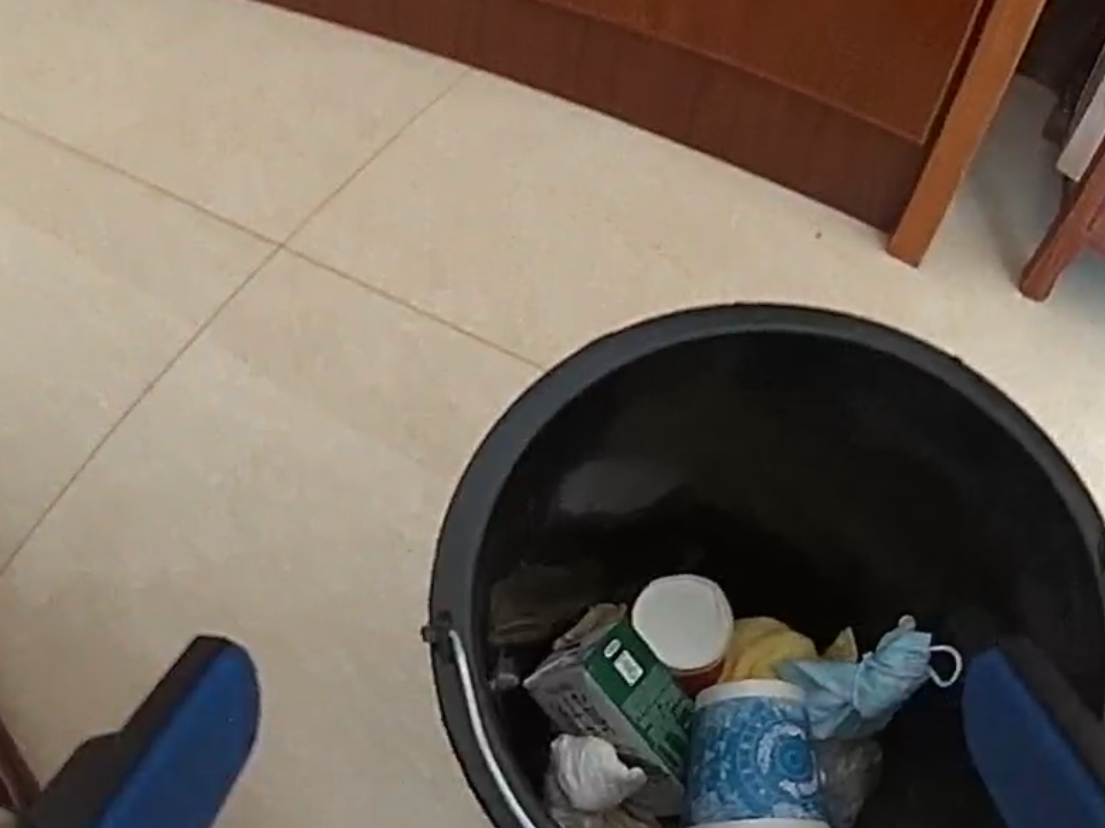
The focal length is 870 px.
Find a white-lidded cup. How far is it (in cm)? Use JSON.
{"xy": [681, 620], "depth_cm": 42.1}
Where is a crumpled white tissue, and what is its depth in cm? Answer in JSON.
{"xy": [593, 769], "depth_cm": 37.5}
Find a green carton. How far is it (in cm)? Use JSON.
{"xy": [622, 691], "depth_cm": 38.3}
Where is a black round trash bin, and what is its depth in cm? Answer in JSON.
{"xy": [888, 475], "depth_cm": 36.9}
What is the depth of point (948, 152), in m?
0.601
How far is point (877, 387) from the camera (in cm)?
33.7
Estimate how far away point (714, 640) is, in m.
0.417
